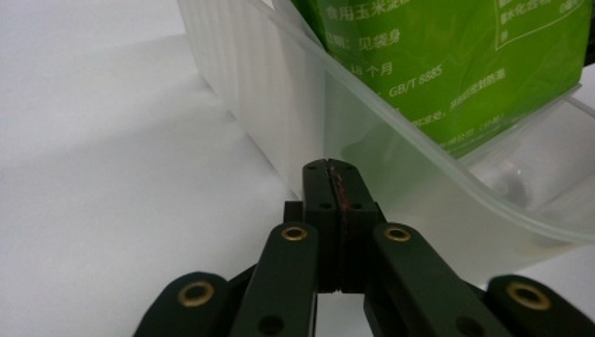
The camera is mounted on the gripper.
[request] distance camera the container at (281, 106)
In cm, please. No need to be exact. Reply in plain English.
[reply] The distance from the camera to the container at (281, 106) comes out to 12 cm.
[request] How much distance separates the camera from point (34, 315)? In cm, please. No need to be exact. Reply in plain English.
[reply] The distance from the camera to point (34, 315) comes out to 12 cm.
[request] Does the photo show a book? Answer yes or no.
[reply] No
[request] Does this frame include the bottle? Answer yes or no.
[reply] No
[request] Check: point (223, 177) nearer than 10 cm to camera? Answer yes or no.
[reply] No
